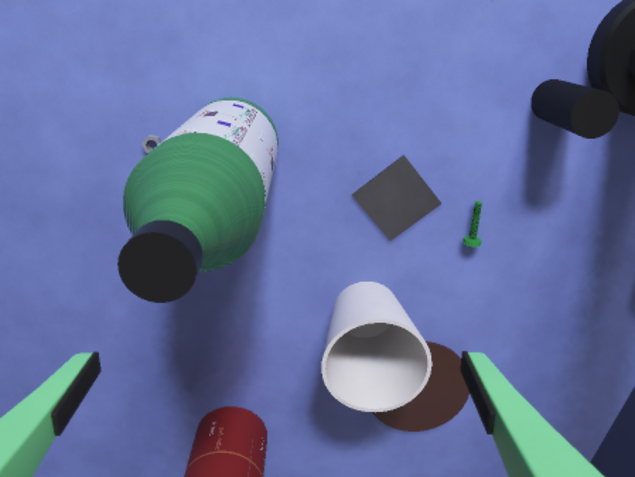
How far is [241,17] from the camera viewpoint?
37.0 centimetres

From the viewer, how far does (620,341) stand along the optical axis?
481 millimetres

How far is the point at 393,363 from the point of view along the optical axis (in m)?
0.44

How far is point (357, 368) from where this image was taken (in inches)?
17.25

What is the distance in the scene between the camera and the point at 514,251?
445 millimetres

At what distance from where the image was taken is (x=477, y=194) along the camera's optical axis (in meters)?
0.42

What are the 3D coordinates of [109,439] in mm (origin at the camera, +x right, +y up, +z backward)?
(-196, -189, -515)

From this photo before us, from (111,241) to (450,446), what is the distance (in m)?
0.37

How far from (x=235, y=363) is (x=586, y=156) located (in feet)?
1.12

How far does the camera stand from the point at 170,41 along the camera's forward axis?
1.232 ft

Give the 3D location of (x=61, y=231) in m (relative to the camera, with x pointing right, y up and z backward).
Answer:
(-0.207, 0.006, -0.432)

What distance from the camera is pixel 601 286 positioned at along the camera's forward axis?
1.506 feet
